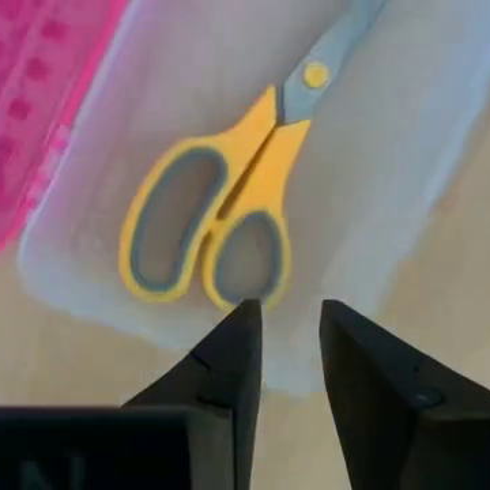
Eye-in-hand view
the scissors left/right from fingers ... left 9 millimeters
camera-to-scissors distance ... 186 millimeters
up-down alignment to the scissors, tool frame ... up 31 millimeters
